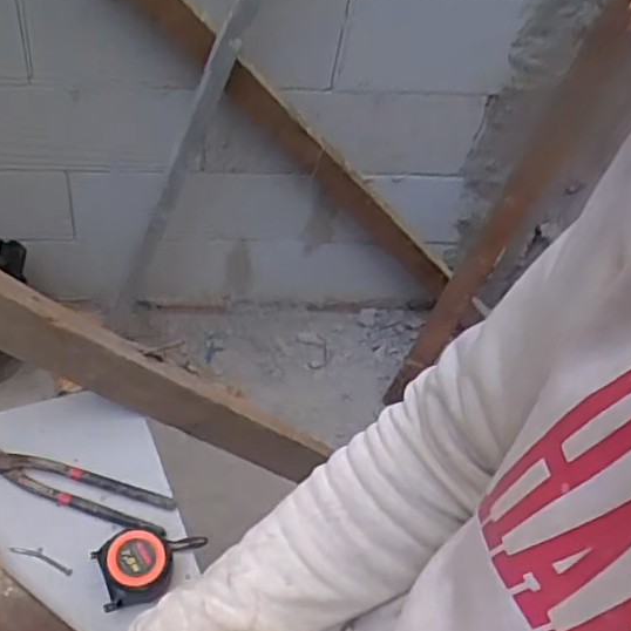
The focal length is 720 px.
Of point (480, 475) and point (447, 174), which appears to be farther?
point (447, 174)

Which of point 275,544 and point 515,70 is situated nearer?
point 275,544

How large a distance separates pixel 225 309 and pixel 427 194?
2.041 feet

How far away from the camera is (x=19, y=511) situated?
70.9 centimetres

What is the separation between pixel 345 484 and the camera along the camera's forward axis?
1.476 feet

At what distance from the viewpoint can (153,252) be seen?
185.5 cm

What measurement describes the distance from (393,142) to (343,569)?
142.0 cm

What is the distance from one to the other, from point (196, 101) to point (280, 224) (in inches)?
19.65

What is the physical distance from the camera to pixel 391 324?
2127 mm

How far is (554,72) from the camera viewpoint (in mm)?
1690

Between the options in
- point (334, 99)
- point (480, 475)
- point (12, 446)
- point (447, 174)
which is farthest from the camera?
point (447, 174)

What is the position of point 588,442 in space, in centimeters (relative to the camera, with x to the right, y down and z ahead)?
(10.7, 5.3, 30.2)

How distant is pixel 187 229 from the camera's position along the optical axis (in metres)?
1.828

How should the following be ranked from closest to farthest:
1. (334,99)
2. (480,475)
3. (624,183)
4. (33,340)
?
(624,183)
(480,475)
(33,340)
(334,99)

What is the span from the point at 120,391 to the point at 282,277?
1271 millimetres

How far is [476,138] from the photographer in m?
1.786

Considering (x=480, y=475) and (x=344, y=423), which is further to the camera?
(x=344, y=423)

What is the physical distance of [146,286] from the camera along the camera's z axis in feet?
6.295

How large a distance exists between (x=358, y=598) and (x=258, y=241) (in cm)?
154.0

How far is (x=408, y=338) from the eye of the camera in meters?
2.101

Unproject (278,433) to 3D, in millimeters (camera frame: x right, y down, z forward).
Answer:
(-51, 154, 917)

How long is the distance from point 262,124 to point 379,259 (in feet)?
2.030

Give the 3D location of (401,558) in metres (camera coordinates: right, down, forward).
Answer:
(0.052, 0.152, 0.441)
